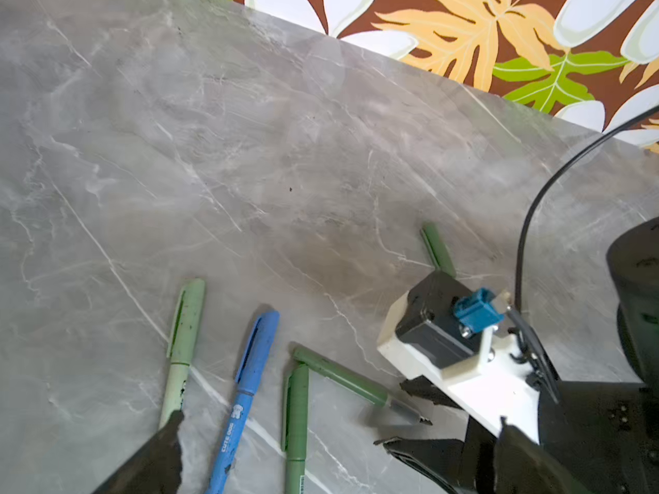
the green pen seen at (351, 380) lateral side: Right.
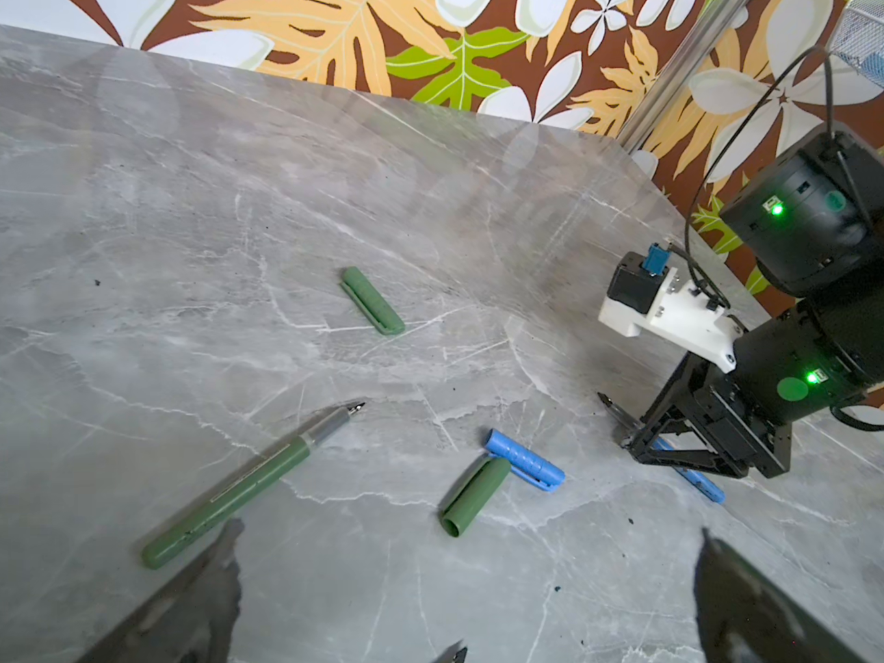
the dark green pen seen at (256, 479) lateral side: Left.
